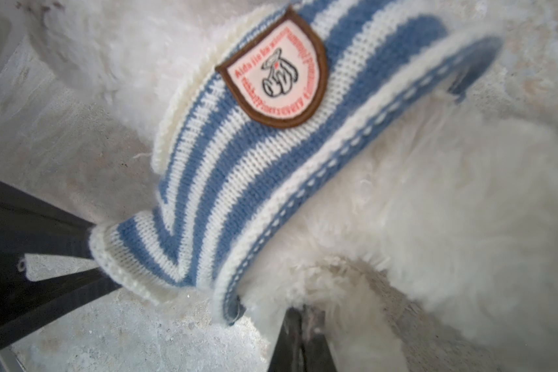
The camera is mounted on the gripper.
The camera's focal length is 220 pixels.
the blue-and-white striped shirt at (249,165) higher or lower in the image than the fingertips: higher
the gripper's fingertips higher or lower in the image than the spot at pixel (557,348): higher
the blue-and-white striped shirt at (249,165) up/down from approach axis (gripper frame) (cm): up 6.2
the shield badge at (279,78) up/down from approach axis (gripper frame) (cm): up 8.6
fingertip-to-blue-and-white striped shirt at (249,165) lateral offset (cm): left 1.4
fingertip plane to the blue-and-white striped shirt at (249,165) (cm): 0.6
